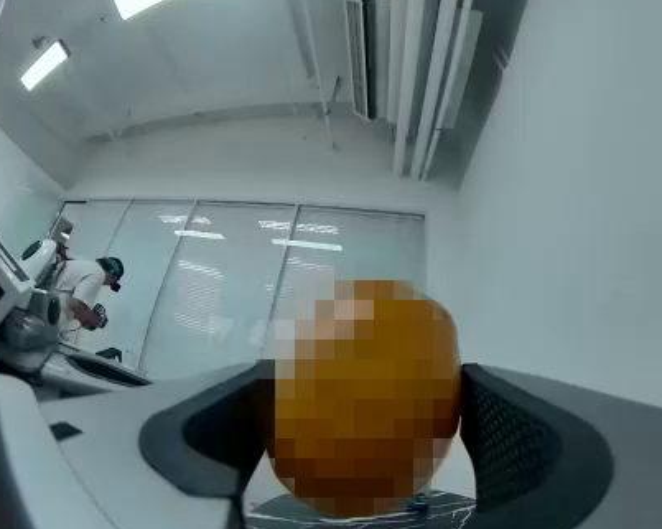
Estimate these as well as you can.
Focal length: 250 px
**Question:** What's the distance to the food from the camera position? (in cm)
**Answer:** 6.4

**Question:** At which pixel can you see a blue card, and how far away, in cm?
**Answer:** Blue card not visible

